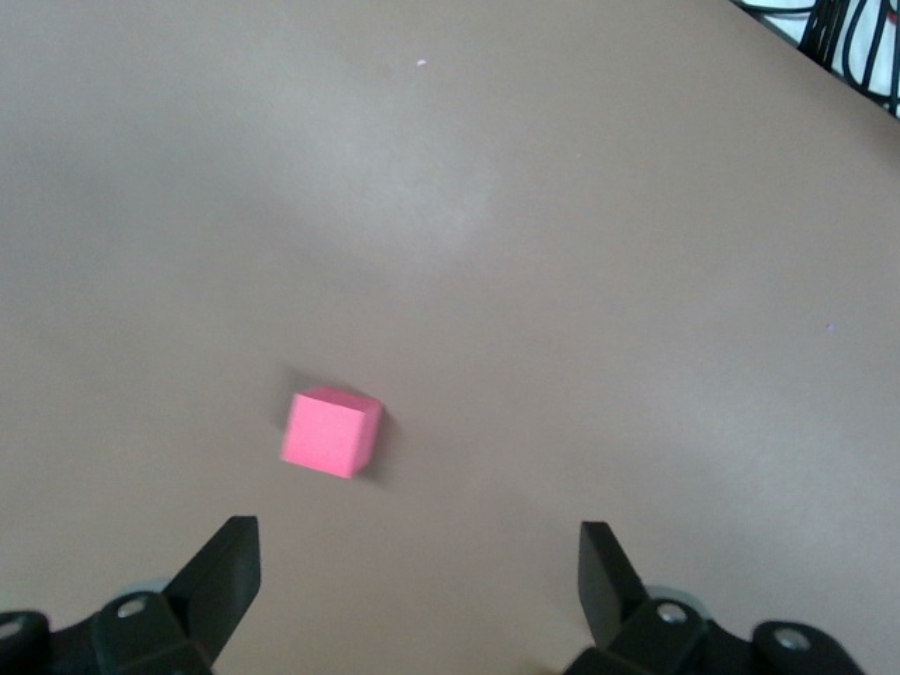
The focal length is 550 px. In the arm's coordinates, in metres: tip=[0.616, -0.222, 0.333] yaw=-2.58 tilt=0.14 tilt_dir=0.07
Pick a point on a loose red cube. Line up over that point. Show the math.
Loose red cube: at (331, 432)
Spot straight below the gripper: (489, 402)
Offset right in the image ≈ -0.130 m
Offset up in the image ≈ -0.017 m
Image right, in the arm's axes = (cos(yaw), sin(yaw)) = (cos(-2.58), sin(-2.58)) = (-0.846, -0.533)
Image up, in the arm's axes = (-sin(yaw), cos(yaw)) = (0.533, -0.846)
Move = offset right · image right + offset up · image up = -0.130 · (-0.846, -0.533) + (-0.017) · (0.533, -0.846) = (0.101, 0.084) m
New position = tip + move = (0.616, -0.222) + (0.101, 0.084) = (0.717, -0.138) m
Distance to move = √(0.101² + 0.084²) = 0.131 m
Already lined up (within 0.02 m)? 0.131 ≥ 0.02, so no
